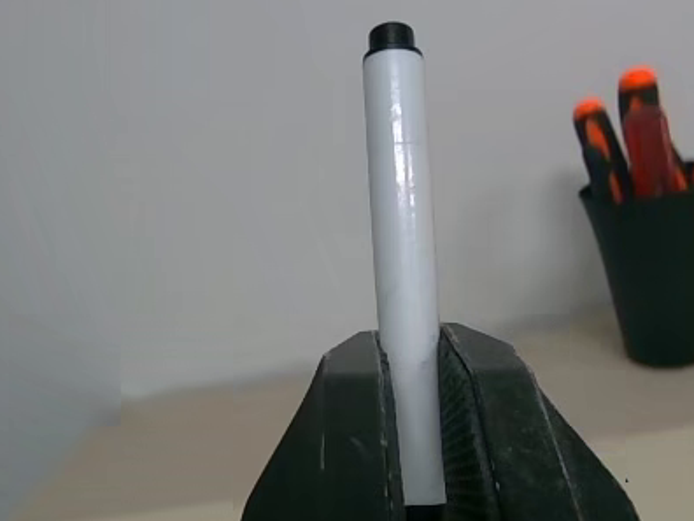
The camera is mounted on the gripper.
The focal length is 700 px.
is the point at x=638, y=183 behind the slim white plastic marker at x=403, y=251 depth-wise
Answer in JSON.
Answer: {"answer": true}
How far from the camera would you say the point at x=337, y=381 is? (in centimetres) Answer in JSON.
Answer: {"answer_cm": 7.9}
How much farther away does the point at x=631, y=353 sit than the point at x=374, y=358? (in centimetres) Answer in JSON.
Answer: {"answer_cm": 37.2}
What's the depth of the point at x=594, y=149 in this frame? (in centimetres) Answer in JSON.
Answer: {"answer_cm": 42.4}
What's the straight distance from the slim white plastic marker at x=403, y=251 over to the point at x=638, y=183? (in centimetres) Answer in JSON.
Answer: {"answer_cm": 35.9}
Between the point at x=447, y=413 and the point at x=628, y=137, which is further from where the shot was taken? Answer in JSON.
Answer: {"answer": "point at x=628, y=137"}
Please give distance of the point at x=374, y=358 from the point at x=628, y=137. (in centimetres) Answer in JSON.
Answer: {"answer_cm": 37.0}
